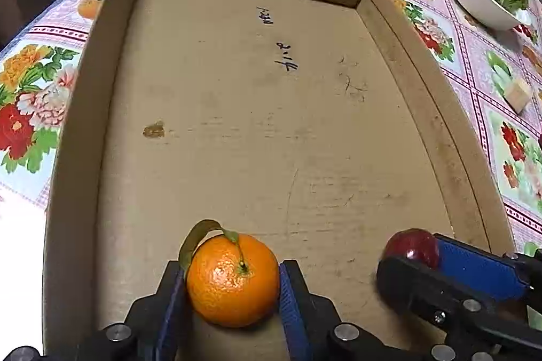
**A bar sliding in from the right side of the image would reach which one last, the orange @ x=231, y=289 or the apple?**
the orange

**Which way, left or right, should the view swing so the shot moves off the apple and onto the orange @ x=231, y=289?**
left

